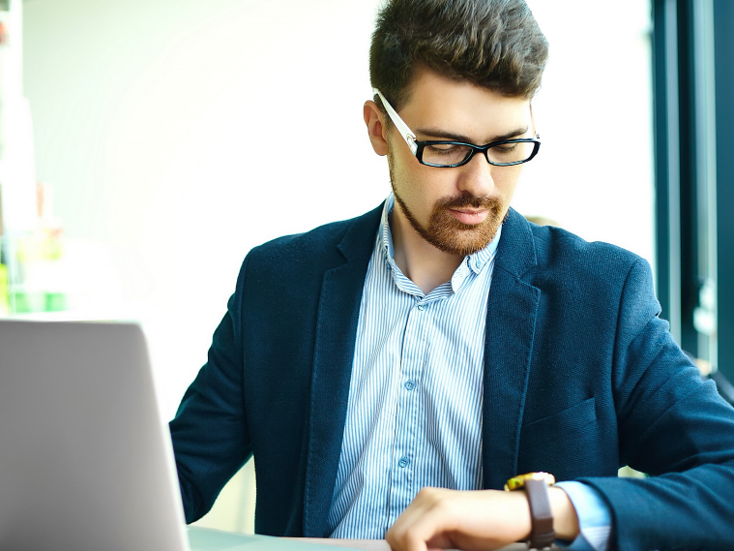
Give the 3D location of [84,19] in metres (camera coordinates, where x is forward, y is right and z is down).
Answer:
(3.81, -1.22, -1.11)

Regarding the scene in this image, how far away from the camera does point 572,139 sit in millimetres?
3586

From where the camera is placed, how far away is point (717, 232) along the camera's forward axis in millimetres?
2681

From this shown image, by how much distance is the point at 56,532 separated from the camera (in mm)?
777

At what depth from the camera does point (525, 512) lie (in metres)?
0.85

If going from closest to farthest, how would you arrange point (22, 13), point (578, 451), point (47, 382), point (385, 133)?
1. point (47, 382)
2. point (578, 451)
3. point (385, 133)
4. point (22, 13)

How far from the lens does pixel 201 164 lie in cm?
382

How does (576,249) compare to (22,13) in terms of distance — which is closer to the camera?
(576,249)

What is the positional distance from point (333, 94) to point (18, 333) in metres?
3.13

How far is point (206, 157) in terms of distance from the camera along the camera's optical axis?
382cm

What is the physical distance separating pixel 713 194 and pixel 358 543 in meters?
2.36

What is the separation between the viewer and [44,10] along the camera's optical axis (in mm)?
3784

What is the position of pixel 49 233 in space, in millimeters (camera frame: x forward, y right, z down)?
(2663, -966, -126)

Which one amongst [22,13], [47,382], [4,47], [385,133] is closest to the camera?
[47,382]

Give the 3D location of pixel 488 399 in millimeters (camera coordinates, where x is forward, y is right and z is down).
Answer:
(1211, 169, 171)

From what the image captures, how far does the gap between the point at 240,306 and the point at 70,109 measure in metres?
2.78

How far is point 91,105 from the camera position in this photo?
3831 millimetres

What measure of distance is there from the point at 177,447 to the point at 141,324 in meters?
0.68

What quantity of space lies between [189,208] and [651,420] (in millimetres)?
2962

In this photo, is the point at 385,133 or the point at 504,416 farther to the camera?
the point at 385,133

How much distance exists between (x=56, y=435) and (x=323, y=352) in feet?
2.00

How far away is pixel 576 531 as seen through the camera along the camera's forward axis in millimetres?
852

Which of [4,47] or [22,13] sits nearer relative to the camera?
[4,47]
